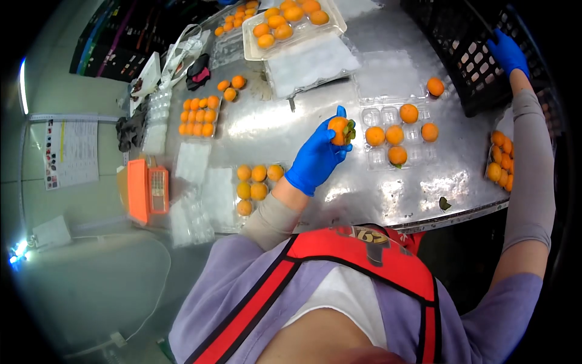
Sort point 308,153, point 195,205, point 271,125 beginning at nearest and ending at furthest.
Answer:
point 308,153 → point 271,125 → point 195,205

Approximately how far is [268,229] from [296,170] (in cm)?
12.4

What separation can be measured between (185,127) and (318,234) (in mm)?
655

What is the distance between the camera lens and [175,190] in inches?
28.11

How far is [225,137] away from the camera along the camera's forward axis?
2.010 ft

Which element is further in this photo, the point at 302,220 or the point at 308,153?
the point at 302,220

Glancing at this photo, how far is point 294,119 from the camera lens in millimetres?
525

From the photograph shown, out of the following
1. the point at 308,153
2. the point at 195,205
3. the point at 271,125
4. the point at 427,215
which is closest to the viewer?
the point at 308,153

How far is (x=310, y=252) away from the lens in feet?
0.722

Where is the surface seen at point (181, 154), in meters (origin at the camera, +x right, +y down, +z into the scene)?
(-0.421, -0.101, 0.685)

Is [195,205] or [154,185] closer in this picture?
[195,205]

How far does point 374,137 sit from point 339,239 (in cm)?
29.2

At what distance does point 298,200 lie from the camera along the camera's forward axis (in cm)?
33.8

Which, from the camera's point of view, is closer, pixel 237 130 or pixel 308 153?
pixel 308 153

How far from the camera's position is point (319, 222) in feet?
1.687

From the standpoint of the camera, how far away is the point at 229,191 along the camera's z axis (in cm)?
60.6

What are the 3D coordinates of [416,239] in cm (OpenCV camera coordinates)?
(37.2, 16.7, 40.3)

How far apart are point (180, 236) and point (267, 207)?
0.553m

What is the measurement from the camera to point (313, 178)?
33.5cm

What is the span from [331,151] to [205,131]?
0.463 metres

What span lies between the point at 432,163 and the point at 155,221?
4.113 feet

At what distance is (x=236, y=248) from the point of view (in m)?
0.286

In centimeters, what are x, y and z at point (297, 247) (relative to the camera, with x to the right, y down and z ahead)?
(1.8, 9.0, 23.6)
